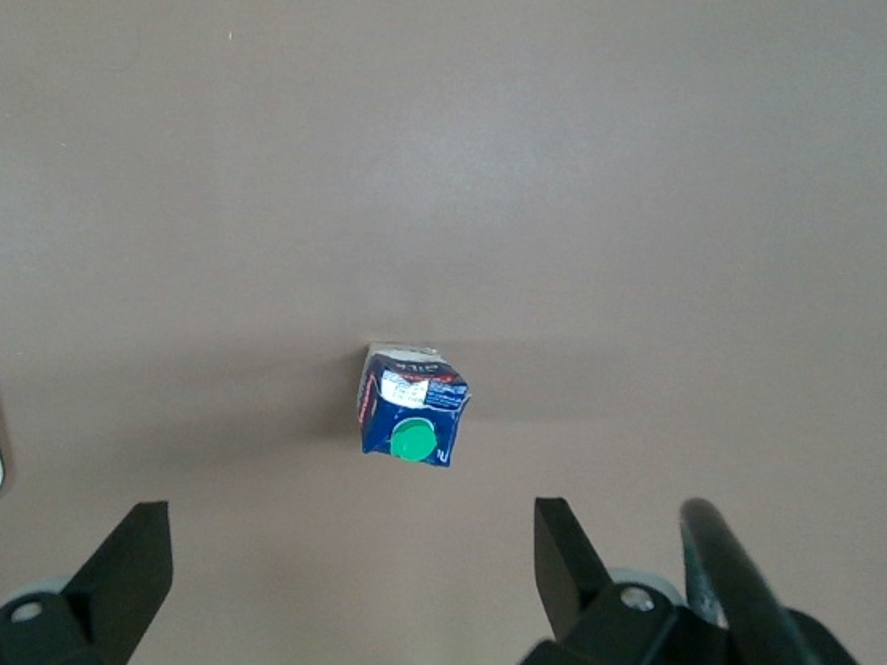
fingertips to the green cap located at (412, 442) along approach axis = 279 mm
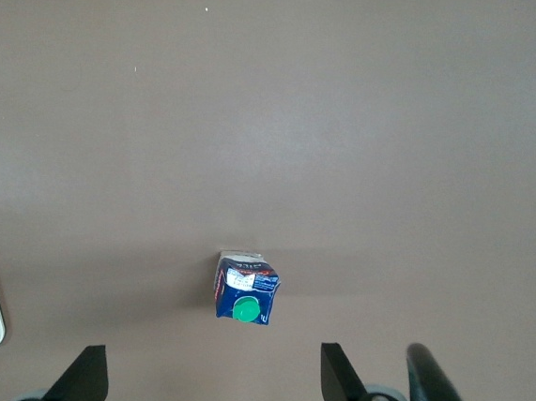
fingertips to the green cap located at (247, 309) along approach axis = 274 mm
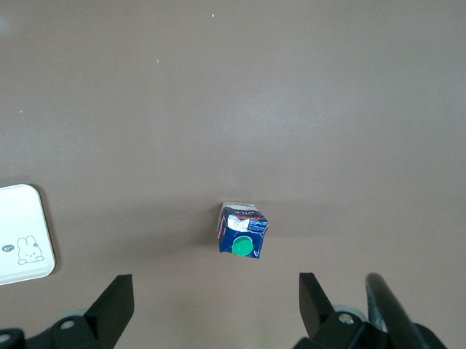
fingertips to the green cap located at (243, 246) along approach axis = 277 mm
